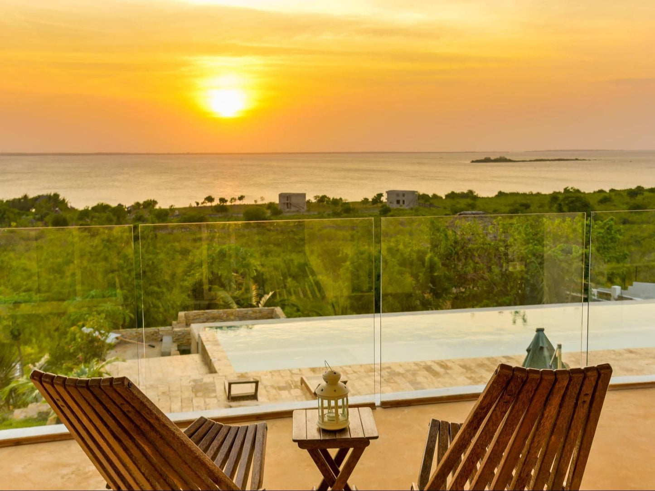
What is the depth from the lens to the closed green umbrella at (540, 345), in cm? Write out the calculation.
Opposite edges: (543, 327), (532, 368)
Real span across the view ≈ 24.8 cm
Span in the image = √((543 - 532)² + (368 - 327)²) = 42 px
Focal length ≈ 700 px
Distance = focal length · real span / span in the image = 700 · 24.8 / 42 = 413.3 cm
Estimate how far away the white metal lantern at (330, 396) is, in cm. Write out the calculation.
Opposite edges: (331, 368), (332, 431)
Real span across the view ≈ 22.7 cm
Span in the image = √((332 - 331)² + (431 - 368)²) = 63 px
Distance = focal length · real span / span in the image = 700 · 22.7 / 63 = 252.2 cm
